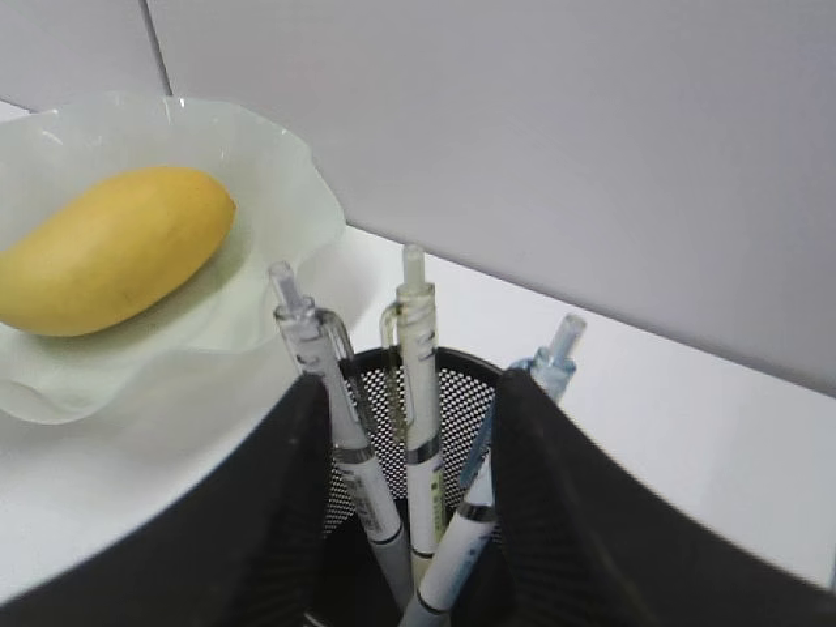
**For someone being photographed and looking back at this camera, is the plate at <213, 325> on their right or left?
[a] left [b] right**
b

**Suppose a toy car drives from the plate at <213, 325> straight to the photo's right side. Does it have to cross the middle of the photo?
[a] no [b] yes**
b

